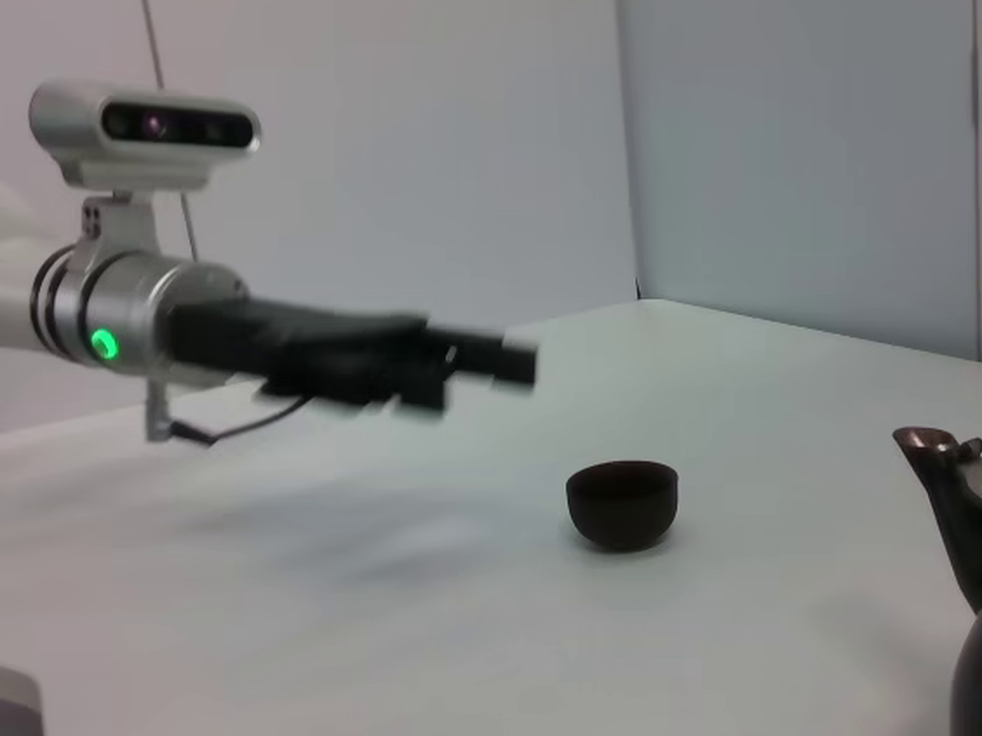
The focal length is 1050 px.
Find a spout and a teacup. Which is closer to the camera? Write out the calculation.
Spout: pixel (956, 481), depth ≈ 29.2 cm
Teacup: pixel (622, 501), depth ≈ 45.7 cm
Comparison: 29.2 < 45.7
Closer to the camera: spout
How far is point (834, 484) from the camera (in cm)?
52.7
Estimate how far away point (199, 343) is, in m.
0.459
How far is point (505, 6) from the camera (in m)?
0.918
